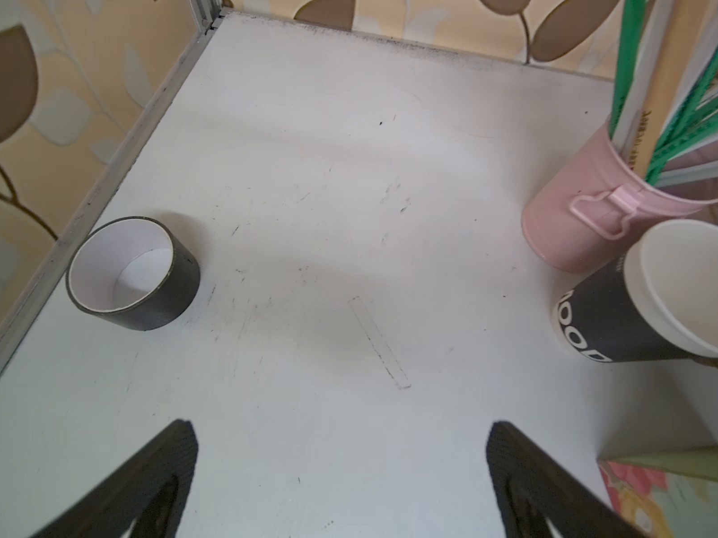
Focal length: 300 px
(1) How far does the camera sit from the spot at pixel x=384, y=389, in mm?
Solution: 265 millimetres.
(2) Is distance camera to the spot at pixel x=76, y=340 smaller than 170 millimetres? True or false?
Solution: False.
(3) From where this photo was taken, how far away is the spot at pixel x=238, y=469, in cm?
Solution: 23.3 centimetres.
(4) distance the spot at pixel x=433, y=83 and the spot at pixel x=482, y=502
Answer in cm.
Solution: 44.7 centimetres.
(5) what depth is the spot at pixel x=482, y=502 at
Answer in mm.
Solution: 239 millimetres.
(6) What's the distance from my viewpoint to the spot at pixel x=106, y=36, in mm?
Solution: 348 millimetres.
